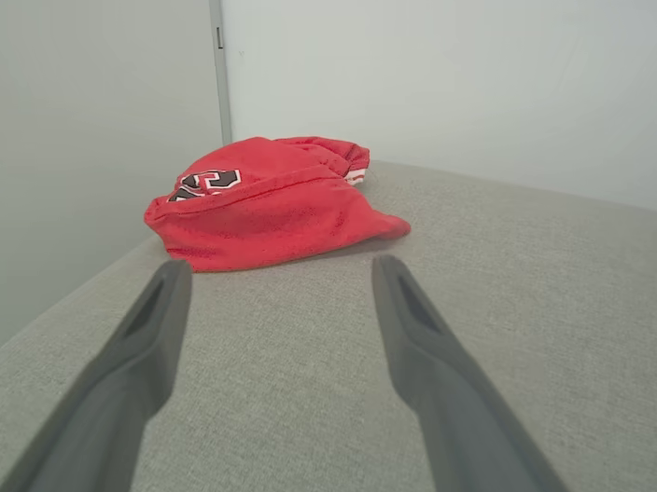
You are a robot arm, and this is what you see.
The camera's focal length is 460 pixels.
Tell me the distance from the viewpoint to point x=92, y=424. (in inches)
2.5 inches
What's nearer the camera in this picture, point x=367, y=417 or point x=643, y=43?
point x=367, y=417
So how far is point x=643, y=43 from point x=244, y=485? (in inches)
25.8 inches
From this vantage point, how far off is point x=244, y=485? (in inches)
8.7 inches
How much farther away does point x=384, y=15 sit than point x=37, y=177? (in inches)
4.3 inches
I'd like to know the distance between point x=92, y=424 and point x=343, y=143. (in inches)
16.8 inches
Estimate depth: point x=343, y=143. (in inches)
18.4 inches
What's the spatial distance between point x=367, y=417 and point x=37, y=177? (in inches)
21.5 inches
